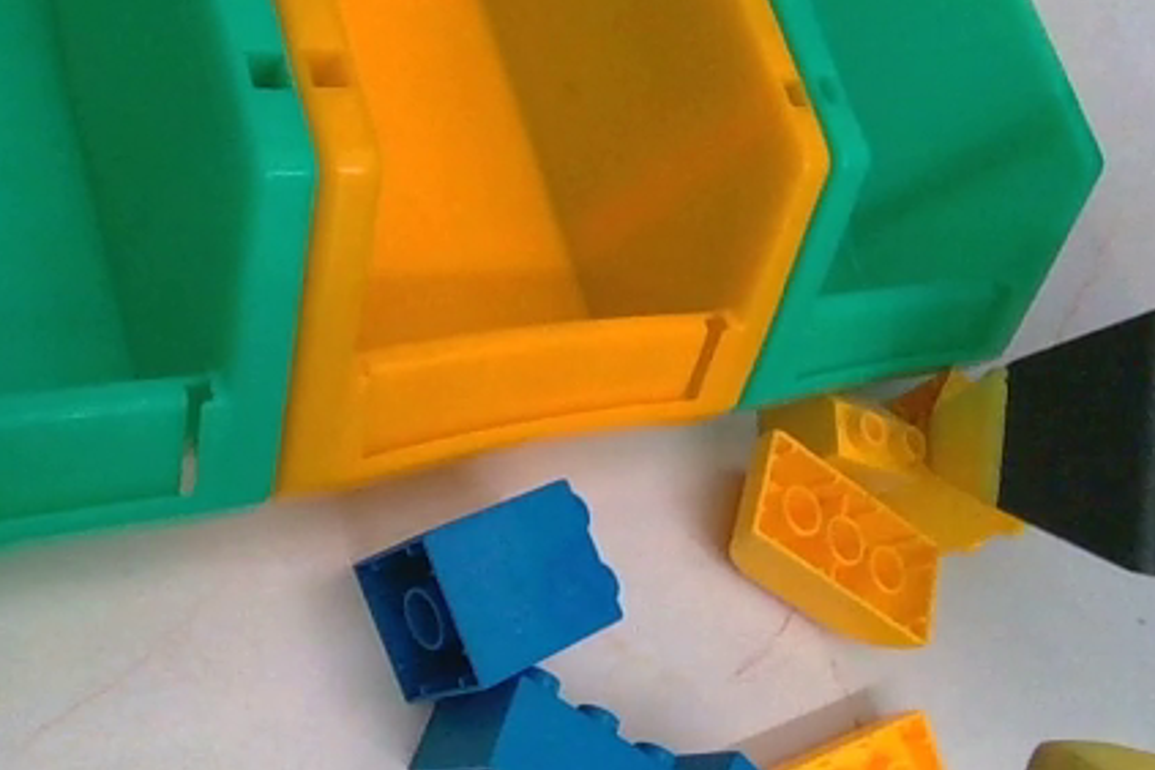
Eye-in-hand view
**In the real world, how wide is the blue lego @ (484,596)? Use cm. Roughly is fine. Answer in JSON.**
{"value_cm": 3}

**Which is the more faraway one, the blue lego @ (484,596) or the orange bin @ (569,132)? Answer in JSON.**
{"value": "orange bin"}

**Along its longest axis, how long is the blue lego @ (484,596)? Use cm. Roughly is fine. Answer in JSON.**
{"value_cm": 5}

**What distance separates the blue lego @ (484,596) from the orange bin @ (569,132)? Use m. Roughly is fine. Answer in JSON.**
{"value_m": 0.13}

